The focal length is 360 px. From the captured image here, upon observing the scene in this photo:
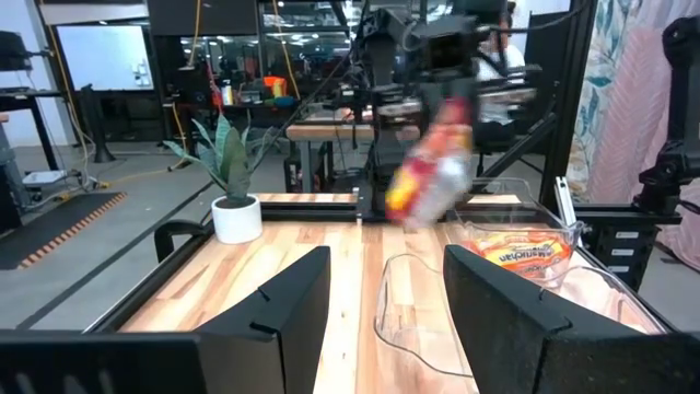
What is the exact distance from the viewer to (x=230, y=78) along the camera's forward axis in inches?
177.30

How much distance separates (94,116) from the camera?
4.722m

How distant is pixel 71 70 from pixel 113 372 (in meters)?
6.015

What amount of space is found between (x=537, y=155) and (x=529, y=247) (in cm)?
34.5

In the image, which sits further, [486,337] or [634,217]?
[634,217]

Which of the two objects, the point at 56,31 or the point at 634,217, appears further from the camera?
the point at 56,31

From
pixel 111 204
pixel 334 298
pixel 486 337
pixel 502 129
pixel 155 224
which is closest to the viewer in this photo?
pixel 486 337

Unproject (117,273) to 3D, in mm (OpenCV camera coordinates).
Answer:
(-1538, 476, 2288)

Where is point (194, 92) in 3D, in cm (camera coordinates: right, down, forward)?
(-204.1, -137.8, 451.5)

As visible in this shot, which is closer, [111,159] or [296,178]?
[296,178]

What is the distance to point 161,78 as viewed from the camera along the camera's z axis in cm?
450.9

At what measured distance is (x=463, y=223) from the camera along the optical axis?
2.406ft

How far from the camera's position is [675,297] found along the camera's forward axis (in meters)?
2.043

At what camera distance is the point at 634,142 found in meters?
2.689

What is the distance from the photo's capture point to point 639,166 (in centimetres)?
266.3

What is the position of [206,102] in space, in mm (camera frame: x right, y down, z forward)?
(-1893, -1256, 4535)

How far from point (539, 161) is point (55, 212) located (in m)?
4.037

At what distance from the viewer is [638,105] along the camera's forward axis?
8.706 feet

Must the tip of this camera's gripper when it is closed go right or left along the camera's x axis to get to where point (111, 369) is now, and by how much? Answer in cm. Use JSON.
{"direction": "left", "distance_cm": 3.5}

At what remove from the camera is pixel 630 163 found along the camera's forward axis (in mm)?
2740

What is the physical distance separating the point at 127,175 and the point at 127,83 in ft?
4.222

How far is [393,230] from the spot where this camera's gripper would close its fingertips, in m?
0.695

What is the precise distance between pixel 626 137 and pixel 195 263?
3.285 meters

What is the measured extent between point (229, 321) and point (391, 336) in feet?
1.500

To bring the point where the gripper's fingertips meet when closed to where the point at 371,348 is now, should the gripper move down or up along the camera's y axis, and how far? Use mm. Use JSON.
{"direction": "down", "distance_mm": 174}

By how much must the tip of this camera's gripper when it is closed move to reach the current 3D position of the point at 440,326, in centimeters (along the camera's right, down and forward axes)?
(11.3, 16.0, 39.0)

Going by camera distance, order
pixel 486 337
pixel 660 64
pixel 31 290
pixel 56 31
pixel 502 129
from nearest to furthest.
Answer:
pixel 486 337, pixel 502 129, pixel 31 290, pixel 660 64, pixel 56 31
